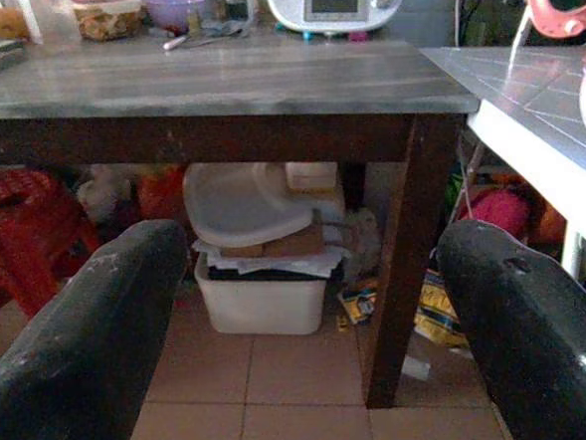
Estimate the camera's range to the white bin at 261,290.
37.1 inches.

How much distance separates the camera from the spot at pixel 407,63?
24.4 inches.

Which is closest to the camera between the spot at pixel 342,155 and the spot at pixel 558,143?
The spot at pixel 558,143.

